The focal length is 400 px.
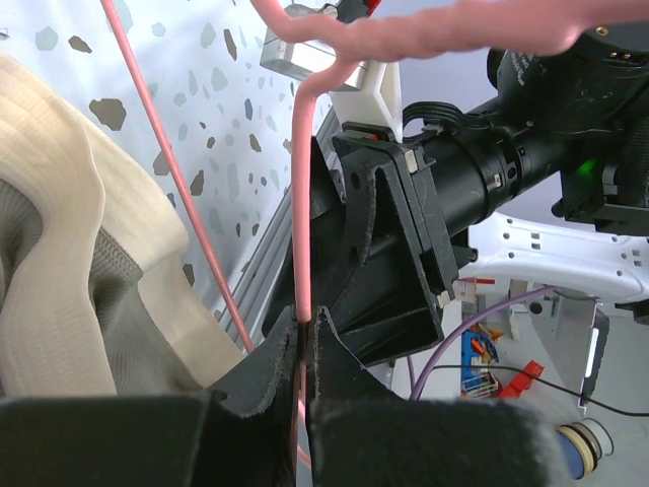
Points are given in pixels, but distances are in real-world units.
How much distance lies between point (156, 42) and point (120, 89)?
0.138ft

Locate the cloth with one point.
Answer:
(61,305)

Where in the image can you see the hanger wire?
[301, 203]

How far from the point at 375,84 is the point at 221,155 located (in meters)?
0.137

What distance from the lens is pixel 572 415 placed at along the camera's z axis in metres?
2.334

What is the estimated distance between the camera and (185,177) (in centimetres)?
23.3

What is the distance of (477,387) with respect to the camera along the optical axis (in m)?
2.413

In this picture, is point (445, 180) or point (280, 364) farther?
point (445, 180)

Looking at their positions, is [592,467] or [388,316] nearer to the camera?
[388,316]

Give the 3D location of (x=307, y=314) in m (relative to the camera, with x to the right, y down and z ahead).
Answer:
(-0.007, 0.021, 0.125)

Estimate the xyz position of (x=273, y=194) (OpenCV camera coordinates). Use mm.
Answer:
(-50, -45, 342)

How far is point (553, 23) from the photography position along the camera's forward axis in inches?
2.74

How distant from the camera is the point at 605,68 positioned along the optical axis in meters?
0.150

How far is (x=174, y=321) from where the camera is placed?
0.223 m

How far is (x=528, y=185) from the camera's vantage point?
0.710 ft

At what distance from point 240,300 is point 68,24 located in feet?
0.624

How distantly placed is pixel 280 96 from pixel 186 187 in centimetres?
17.3

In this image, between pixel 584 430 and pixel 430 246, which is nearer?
pixel 430 246

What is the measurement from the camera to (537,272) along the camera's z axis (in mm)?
361
